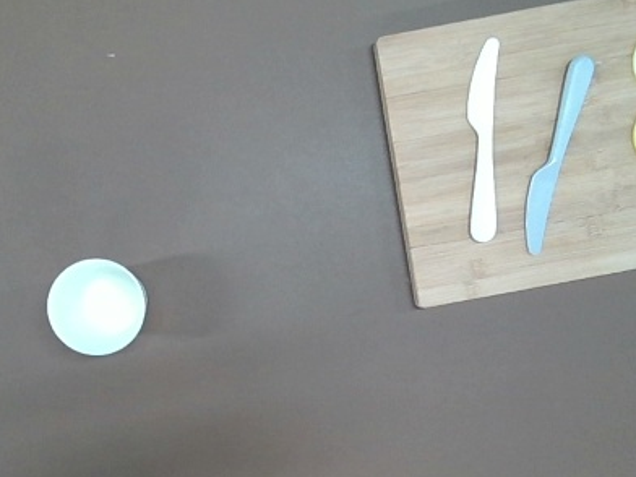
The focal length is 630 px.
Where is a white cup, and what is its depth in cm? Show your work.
Location: (98, 299)
Endpoints: (47, 307), (145, 307)
Size in the image = 145 - 47 = 98 px
Actual size ~ 7.9 cm
Distance from the camera = focal length * actual size / size in the image = 630 * 7.9 / 98 = 50.8 cm
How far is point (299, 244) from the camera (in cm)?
56.8
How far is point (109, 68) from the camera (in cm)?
54.7
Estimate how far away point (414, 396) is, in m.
0.587
